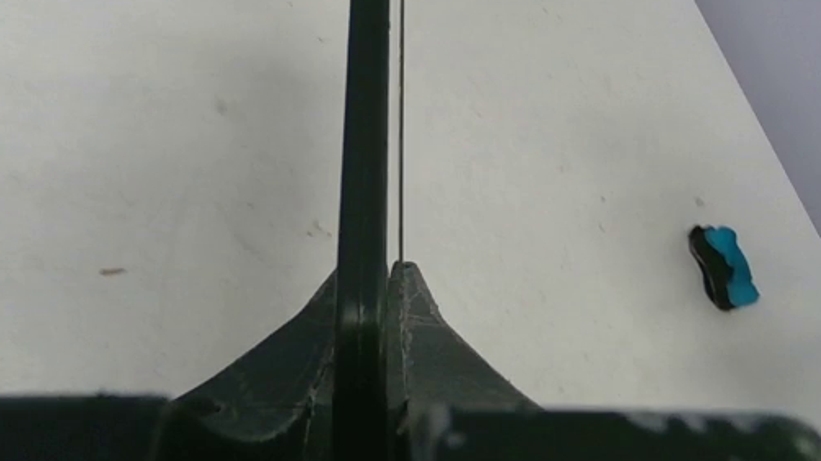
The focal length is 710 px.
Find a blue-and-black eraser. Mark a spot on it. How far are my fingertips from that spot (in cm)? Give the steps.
Where the fingertips would meet: pixel (382, 274), depth ≈ 14.9 cm
Blue-and-black eraser: pixel (725, 270), depth ≈ 60.7 cm
Ahead = object depth − fingertip depth = 60.7 − 14.9 = 45.8 cm
Right of the fingertips ≈ 28.0 cm
Down from the fingertips ≈ 4.9 cm
Distance = √(ahead² + right² + down²) = √(45.8² + 28.0² + 4.9²) = 53.9 cm
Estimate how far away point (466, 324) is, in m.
0.473
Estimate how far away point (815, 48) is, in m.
0.775
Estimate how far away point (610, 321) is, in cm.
54.3
